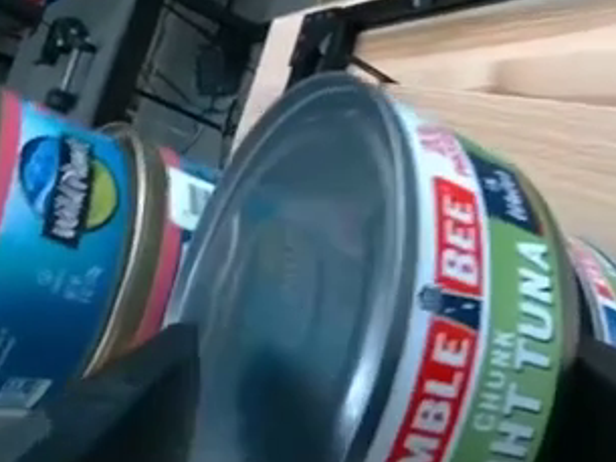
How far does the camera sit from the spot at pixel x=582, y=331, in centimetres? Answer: 9.8
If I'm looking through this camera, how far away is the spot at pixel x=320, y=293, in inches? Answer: 3.7
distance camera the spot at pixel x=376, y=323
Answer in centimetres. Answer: 8.0
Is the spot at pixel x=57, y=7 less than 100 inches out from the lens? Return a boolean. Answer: True
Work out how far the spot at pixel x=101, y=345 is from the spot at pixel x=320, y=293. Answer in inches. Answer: 3.1
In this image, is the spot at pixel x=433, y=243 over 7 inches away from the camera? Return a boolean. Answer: False
